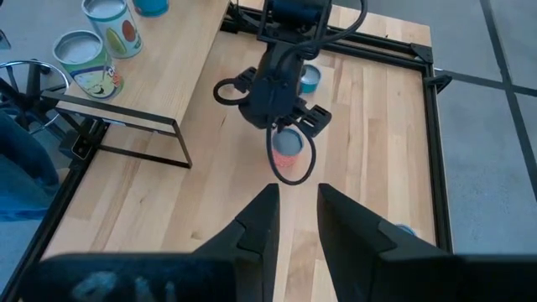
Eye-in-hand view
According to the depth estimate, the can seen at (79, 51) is 38 centimeters from the camera.
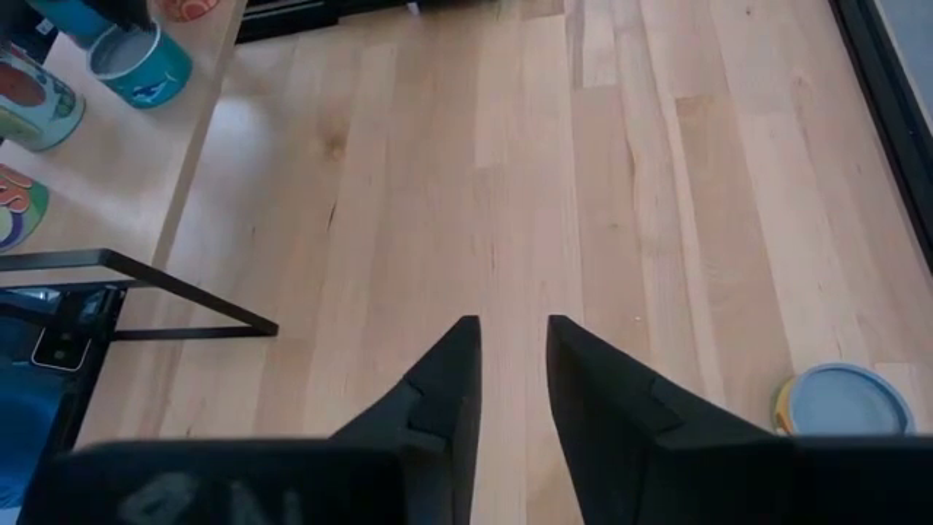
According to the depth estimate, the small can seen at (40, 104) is 36 centimeters from the camera.
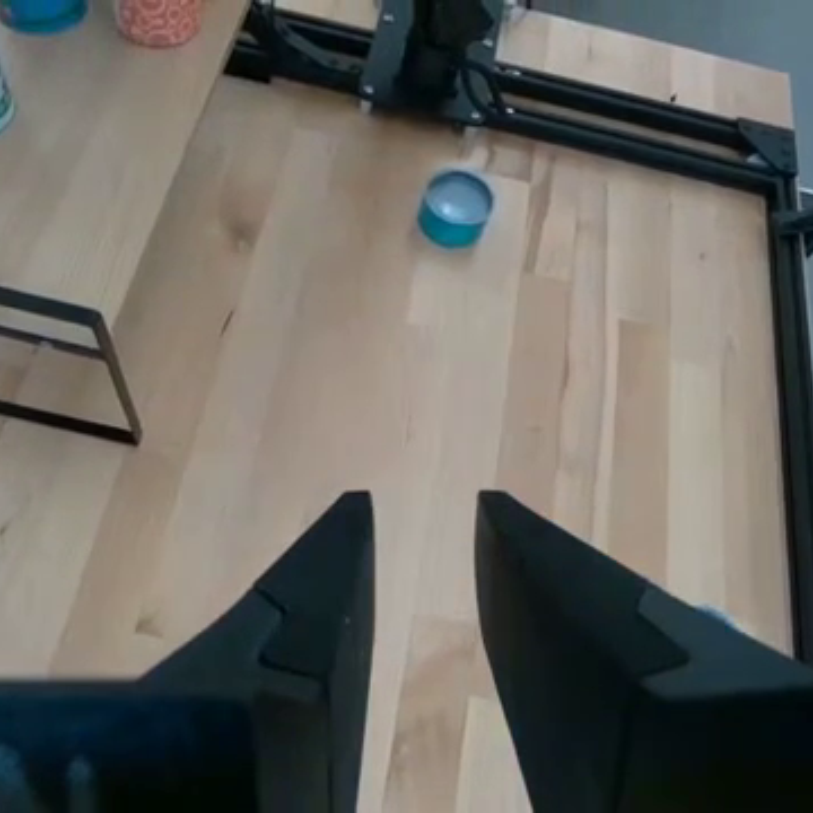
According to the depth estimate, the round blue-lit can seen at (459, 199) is 67 centimeters from the camera.
